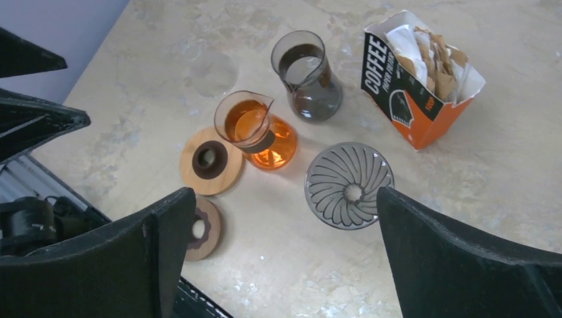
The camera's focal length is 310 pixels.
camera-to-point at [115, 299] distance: 3 inches
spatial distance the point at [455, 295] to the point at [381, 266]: 15 inches
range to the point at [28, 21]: 24 inches
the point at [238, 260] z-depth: 19 inches
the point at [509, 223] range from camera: 15 inches
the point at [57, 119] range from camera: 10 inches
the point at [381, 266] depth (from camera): 17 inches
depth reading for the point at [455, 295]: 3 inches
